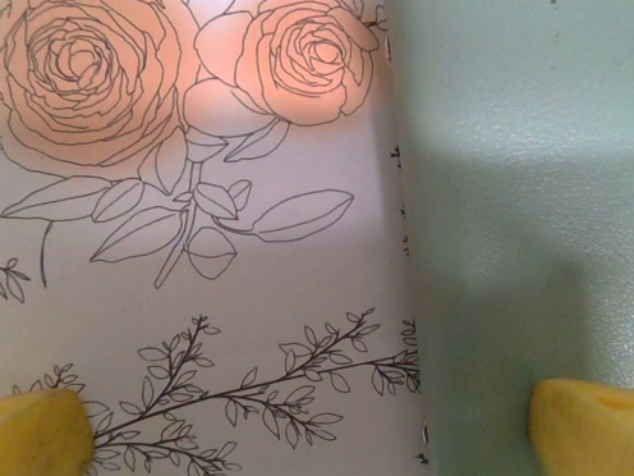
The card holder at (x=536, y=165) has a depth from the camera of 85 millimeters.
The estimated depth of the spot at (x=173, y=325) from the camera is 94 millimeters.
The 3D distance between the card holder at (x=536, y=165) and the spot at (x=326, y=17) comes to 48 millimeters.
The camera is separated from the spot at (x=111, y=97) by 90 millimeters.
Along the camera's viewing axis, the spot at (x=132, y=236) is 92 millimeters out.
